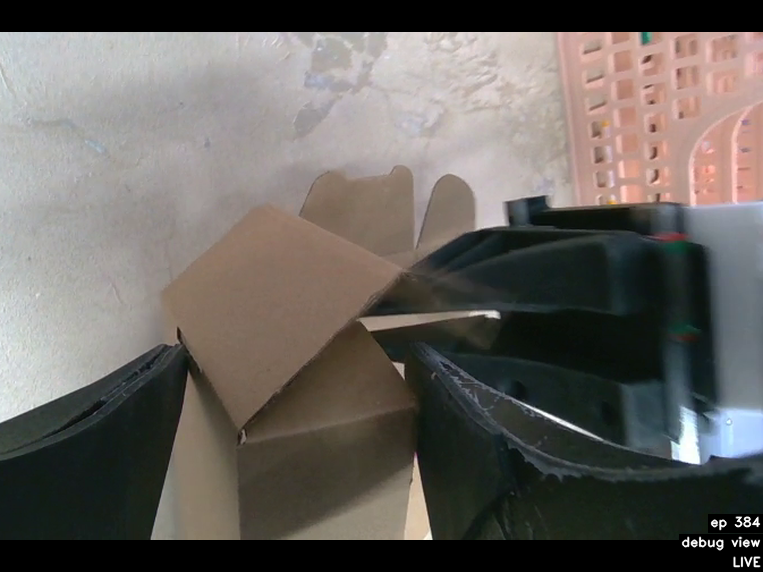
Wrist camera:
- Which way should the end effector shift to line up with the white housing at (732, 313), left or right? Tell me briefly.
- Right for the white housing at (732, 313).
